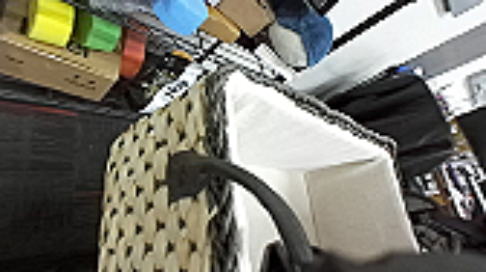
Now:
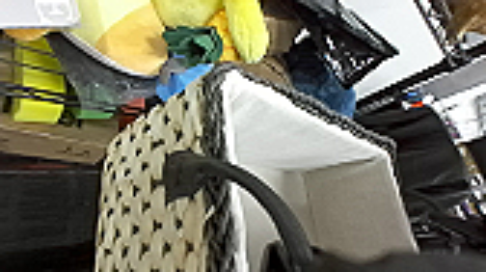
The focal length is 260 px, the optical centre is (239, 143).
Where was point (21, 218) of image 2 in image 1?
[32, 151]
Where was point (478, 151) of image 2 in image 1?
[468, 125]
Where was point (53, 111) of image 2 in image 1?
[62, 32]
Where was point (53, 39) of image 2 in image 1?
out of view
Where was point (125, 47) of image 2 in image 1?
out of view
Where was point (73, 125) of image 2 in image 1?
[80, 53]
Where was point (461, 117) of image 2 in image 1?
[454, 97]
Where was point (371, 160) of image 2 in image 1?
moved
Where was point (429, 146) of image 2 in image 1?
[416, 109]
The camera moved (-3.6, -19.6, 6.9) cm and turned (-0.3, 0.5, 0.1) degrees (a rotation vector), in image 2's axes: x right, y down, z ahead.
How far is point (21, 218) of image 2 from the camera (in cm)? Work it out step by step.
Same point in image 1: (32, 151)
Lens distortion: small
With the camera's turn undone = (32, 151) rotated by (0.3, -0.5, -0.1) degrees = (28, 150)
Disparity in y = 150 − 218 = -68 px
Pixels from centre = 150 − 143 = 7 px
Depth = (focal length × move down − pixels from centre × move ahead) / disparity = (260 × (-19.6) − 7 × 6.9) / (-68) = (-5096 − 48.3) / (-68) = -5144.3 / (-68) = 75.7 cm
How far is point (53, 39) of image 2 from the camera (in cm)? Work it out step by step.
Same point in image 1: out of view, so can't triangulate
Depth by eye ≈ 38.1 cm
